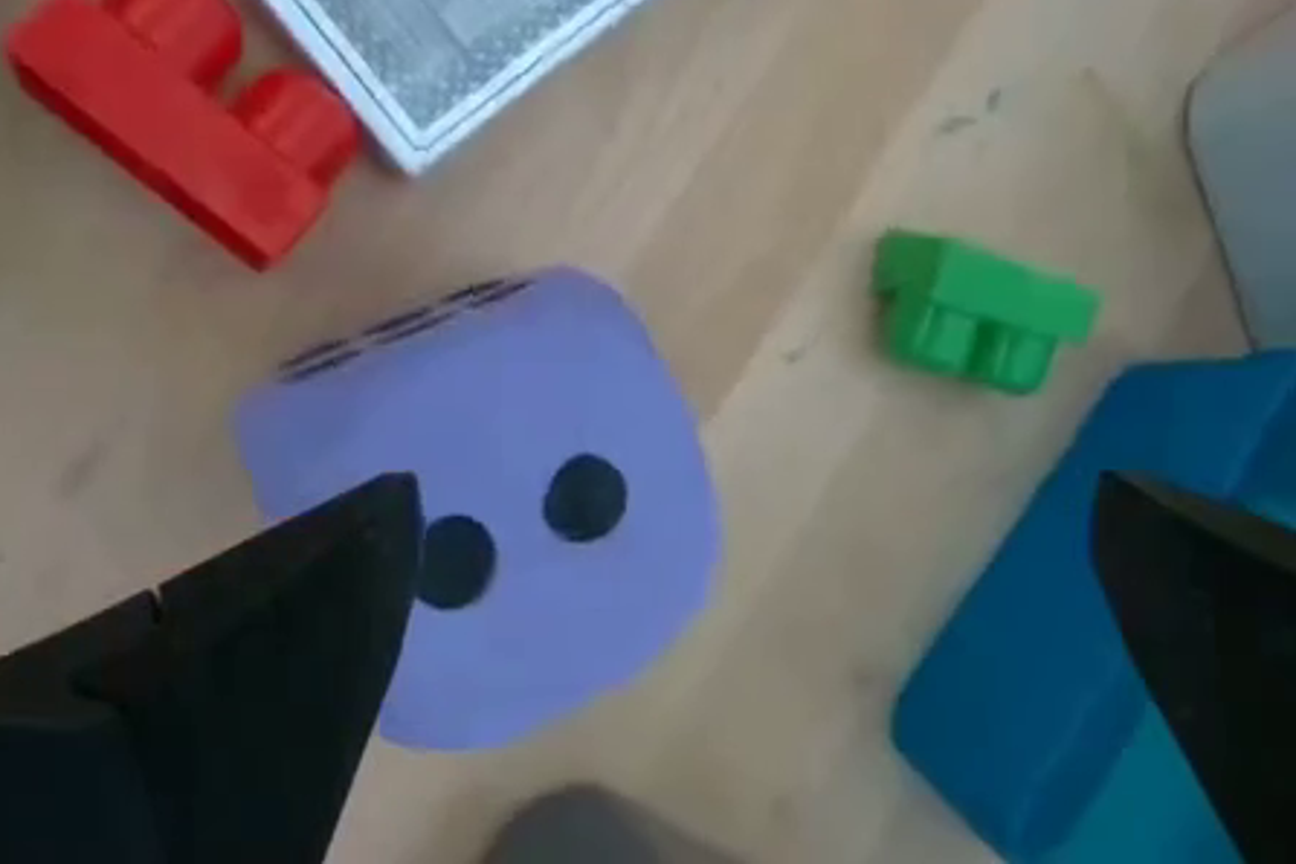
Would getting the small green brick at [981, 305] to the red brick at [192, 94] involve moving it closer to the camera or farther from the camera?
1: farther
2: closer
2
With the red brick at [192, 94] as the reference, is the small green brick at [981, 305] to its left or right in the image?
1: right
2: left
1
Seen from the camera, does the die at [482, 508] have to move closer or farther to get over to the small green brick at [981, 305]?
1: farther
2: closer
1
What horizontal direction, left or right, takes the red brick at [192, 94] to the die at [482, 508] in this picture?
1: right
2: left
1
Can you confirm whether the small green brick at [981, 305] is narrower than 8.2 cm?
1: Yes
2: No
1
